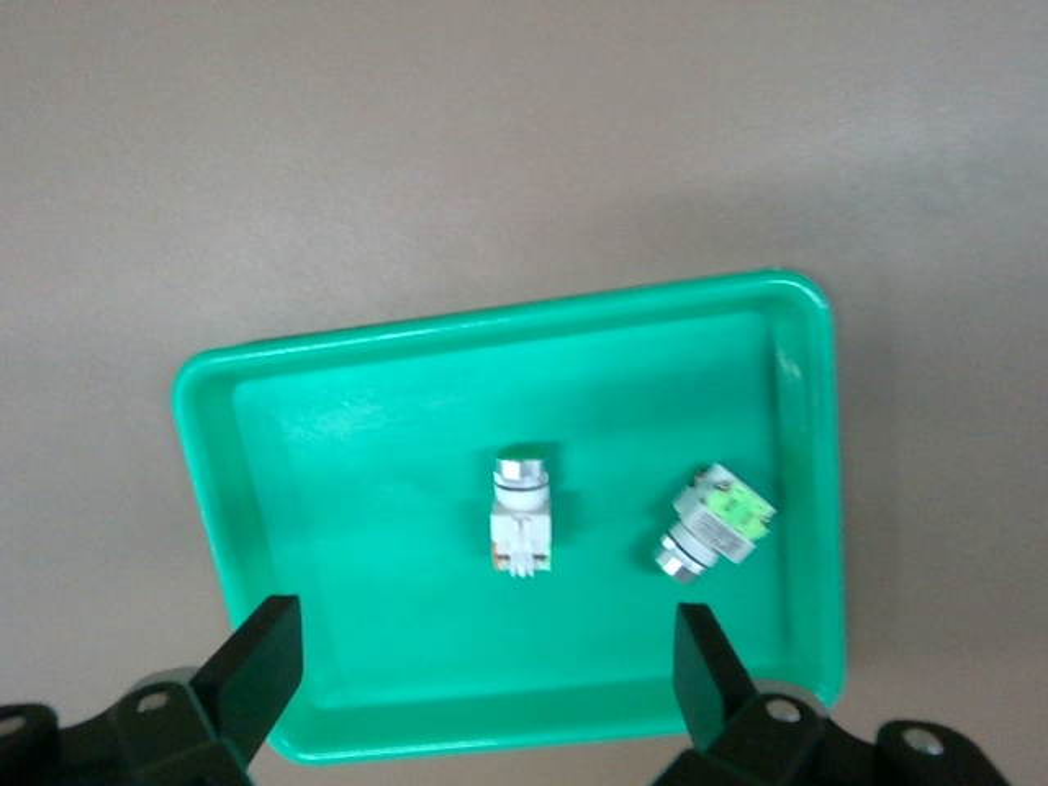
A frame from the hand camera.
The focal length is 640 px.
Q: Does the width of the green tray exceed 0.7 m?
(A) No (B) Yes
A: A
